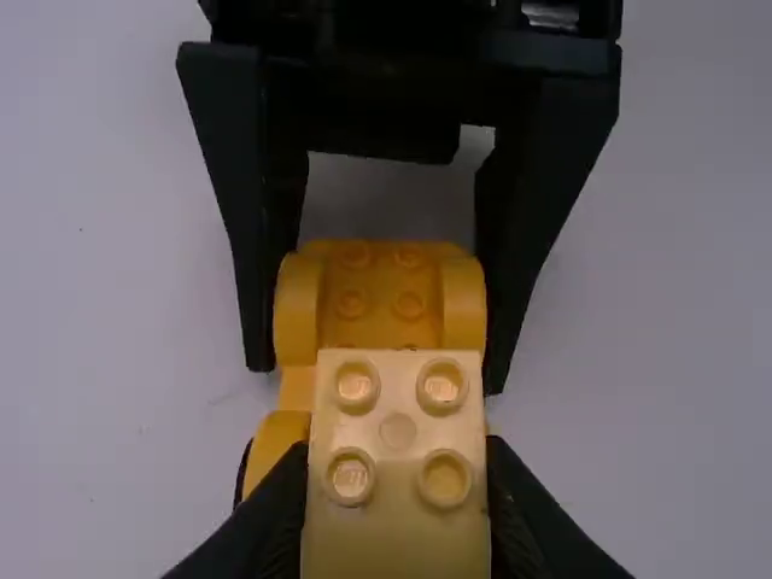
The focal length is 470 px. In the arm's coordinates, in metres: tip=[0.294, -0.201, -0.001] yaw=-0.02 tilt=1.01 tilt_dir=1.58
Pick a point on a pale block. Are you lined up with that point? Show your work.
Pale block: pixel (397, 422)
Going straight down, the gripper lands at: (398, 465)
Gap right in the picture ~ 0.000 m
Gap up in the picture ~ 0.005 m
Picture right, in the arm's axes = (cos(yaw), sin(yaw)) = (cos(-0.02), sin(-0.02)) = (1.000, -0.020)
Picture up, in the arm's axes = (-sin(yaw), cos(yaw)) = (0.020, 1.000)
Move = gap right * picture right + gap up * picture up = 0.000 * (1.000, -0.020) + 0.005 * (0.020, 1.000) = (0.000, 0.005) m
Goal = tip + move = (0.294, -0.201) + (0.000, 0.005) = (0.294, -0.196) m
Distance to move = sqrt(0.000**2 + 0.005**2) = 0.005 m
Lined up (within 0.02 m)? 0.005 < 0.02, so yes
